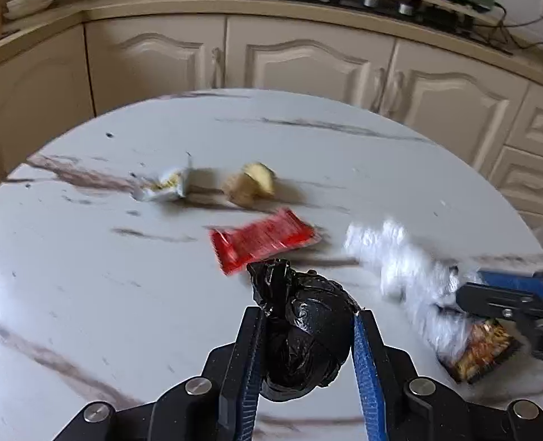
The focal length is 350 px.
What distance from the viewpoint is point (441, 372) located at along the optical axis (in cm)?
20.3

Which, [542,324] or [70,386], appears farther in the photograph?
[70,386]

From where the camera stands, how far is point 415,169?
387mm

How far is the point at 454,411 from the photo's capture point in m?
0.065

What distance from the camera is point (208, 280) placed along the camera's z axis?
0.257 m

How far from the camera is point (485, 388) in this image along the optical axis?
0.622ft

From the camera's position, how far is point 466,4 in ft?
2.459

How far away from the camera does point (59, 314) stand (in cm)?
22.3

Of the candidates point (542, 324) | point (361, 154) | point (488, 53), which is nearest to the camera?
point (542, 324)

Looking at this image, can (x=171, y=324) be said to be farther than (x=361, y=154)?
No

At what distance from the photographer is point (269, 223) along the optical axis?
0.940ft

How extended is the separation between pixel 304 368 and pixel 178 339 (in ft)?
0.442

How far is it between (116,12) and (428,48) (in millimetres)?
819

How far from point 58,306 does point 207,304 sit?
120 millimetres

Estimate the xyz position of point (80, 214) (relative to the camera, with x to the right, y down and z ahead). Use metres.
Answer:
(-0.183, -0.007, 0.300)

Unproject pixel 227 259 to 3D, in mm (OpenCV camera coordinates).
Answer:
(-34, 29, 266)

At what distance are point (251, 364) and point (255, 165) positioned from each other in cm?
25.5

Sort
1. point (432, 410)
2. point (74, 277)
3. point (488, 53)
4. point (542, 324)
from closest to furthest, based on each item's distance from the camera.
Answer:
point (432, 410) → point (542, 324) → point (74, 277) → point (488, 53)

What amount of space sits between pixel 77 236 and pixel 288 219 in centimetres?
18.8

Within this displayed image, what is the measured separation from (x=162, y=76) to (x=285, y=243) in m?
0.796

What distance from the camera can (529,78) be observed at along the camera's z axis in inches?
29.37

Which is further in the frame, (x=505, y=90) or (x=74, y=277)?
(x=505, y=90)

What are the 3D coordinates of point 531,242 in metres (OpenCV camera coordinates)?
(0.279, 0.022, 0.302)
